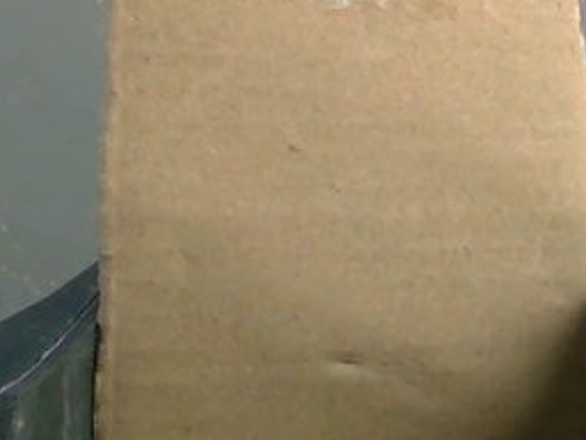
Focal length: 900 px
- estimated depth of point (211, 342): 11.2 cm
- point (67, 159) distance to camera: 61.1 cm
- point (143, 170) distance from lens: 11.4 cm
